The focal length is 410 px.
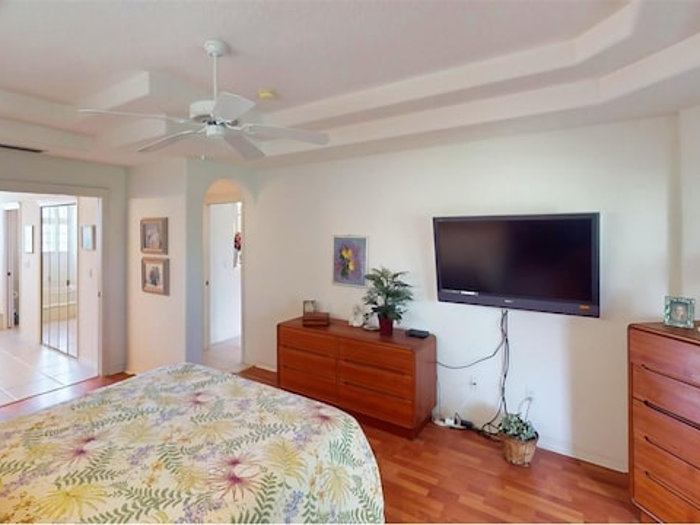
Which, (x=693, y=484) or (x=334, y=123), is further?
(x=334, y=123)

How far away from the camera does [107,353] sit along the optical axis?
4.32m

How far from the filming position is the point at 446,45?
216 cm

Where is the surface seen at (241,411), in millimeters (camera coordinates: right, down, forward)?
(-534, 730, 1968)

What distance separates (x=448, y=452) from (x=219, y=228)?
4.16m

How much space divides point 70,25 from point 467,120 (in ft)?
7.47

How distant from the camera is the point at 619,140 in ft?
8.89

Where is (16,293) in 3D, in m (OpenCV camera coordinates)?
(-5.29, 0.50, 6.22)

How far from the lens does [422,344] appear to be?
317cm

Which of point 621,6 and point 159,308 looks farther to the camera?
point 159,308

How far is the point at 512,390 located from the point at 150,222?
3730 mm

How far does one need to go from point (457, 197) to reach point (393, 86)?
1.05 meters

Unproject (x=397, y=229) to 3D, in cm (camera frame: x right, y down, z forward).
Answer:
(41, -29, 360)

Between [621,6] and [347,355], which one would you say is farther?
[347,355]

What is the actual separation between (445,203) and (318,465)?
233cm

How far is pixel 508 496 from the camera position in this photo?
246cm

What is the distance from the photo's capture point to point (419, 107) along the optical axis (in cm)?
278

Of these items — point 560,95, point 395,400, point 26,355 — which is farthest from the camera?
point 26,355

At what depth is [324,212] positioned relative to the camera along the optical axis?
4039 millimetres

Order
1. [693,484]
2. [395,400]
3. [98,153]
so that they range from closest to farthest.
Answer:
[693,484]
[395,400]
[98,153]

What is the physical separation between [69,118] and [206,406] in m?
2.53

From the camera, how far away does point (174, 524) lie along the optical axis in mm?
1211

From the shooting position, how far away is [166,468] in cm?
147
